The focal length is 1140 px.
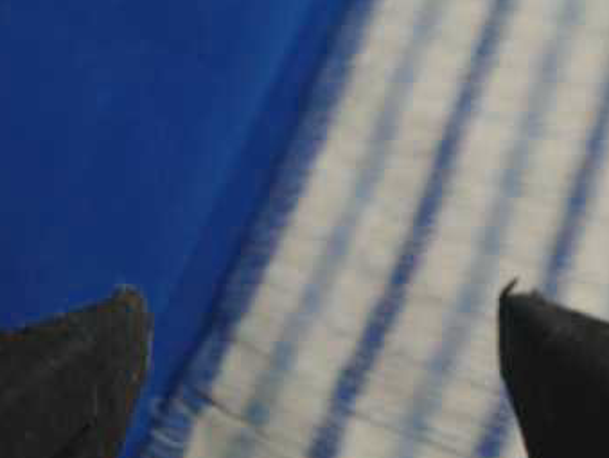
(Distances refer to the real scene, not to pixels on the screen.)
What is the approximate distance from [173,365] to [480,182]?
6.7cm

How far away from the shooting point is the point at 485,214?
0.701 ft

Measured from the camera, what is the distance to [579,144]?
0.218 meters

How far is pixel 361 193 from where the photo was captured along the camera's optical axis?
0.720 feet

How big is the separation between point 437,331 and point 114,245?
6.4cm

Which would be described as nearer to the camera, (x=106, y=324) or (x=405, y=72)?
(x=106, y=324)

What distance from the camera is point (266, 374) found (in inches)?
8.04

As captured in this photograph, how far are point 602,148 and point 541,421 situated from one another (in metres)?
0.094

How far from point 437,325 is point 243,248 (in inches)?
1.57

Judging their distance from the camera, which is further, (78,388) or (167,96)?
(167,96)

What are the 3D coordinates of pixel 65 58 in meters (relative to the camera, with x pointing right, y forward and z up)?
(-0.050, 0.240, 0.036)

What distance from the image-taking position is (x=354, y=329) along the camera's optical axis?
0.206 meters

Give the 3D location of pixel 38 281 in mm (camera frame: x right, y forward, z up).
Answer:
(-51, 218, -10)

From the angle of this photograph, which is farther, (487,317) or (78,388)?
(487,317)

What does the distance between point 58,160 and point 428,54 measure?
7.7cm

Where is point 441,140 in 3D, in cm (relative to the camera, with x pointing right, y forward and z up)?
(2.6, 22.2, 1.7)

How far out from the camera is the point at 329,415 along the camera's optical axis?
199 millimetres

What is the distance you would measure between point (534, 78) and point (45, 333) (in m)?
0.130

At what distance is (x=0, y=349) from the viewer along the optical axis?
0.119 meters

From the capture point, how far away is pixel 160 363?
0.683ft

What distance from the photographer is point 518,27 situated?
0.763 feet
